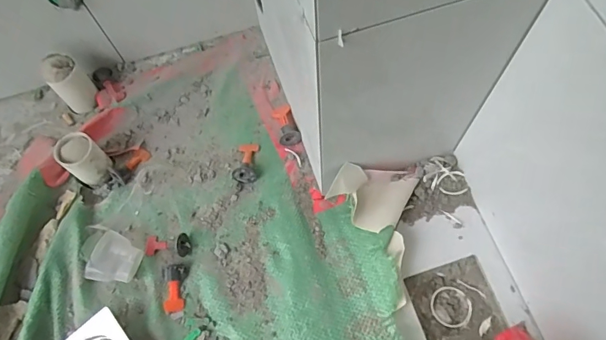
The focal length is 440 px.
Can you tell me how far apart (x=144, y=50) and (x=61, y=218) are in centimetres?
29.4

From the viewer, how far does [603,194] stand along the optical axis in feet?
1.934

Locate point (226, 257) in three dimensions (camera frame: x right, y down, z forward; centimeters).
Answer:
(-10.1, 11.5, 58.5)

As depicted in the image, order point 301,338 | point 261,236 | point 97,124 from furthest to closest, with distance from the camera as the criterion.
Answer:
point 97,124 > point 261,236 > point 301,338

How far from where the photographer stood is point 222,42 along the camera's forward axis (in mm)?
732

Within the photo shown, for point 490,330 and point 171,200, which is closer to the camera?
point 490,330

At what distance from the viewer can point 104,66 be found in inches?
27.86

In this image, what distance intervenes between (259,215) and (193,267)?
0.109 metres

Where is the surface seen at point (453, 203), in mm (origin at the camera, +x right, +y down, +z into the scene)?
(205, 45, 604)

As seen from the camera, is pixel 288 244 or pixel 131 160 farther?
pixel 131 160

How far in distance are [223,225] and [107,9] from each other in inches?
13.85

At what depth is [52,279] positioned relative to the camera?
572 millimetres

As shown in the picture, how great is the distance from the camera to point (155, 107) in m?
0.684

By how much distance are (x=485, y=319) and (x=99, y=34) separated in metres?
0.672

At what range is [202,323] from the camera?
554mm

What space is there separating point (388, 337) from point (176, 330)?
0.853 ft

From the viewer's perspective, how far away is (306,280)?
0.562m

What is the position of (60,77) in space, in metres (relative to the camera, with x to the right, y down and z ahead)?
(-0.341, -0.130, 0.624)

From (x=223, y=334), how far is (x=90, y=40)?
18.53 inches

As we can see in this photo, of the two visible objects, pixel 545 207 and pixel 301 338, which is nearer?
pixel 301 338

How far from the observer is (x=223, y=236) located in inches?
23.50

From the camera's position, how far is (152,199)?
622 millimetres

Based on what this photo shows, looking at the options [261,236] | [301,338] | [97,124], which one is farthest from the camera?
[97,124]
